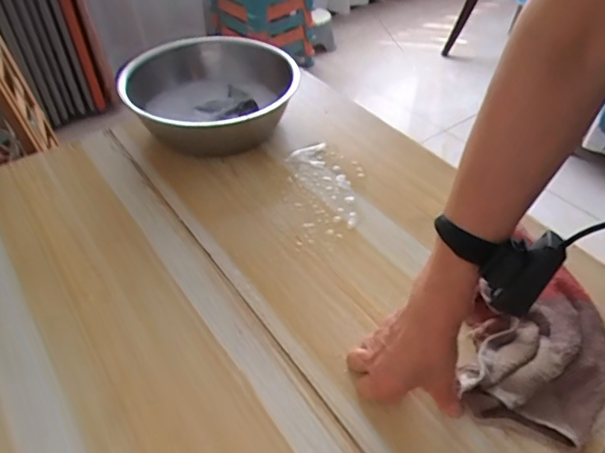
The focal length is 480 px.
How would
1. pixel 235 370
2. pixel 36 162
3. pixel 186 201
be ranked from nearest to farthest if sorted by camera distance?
pixel 235 370 → pixel 186 201 → pixel 36 162

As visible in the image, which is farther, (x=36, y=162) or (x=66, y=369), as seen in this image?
(x=36, y=162)

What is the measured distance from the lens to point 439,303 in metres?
0.396

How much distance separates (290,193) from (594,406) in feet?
1.458

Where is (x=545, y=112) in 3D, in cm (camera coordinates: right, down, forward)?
(16.1, -7.5, 32.1)

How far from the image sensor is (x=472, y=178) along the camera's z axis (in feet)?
1.172

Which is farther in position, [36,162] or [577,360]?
[36,162]

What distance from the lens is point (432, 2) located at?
246.2 centimetres

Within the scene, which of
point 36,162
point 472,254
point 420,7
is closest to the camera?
point 472,254

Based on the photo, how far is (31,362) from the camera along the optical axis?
0.502 metres

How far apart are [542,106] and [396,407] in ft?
1.013

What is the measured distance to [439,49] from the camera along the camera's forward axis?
233.0 cm

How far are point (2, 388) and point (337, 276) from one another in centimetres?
38.0

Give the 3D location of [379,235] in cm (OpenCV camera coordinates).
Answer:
(11.3, 1.4, 70.5)

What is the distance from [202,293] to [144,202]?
0.208m

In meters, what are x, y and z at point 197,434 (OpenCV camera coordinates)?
(-0.102, 0.201, 0.469)

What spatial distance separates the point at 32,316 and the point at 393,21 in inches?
88.98

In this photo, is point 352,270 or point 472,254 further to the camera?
point 352,270

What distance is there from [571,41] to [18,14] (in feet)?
5.414

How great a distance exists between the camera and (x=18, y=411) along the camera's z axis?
47.6cm

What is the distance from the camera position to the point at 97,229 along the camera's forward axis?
662 mm

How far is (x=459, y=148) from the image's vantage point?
163.9cm

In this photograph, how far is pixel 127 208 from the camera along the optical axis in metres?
0.694
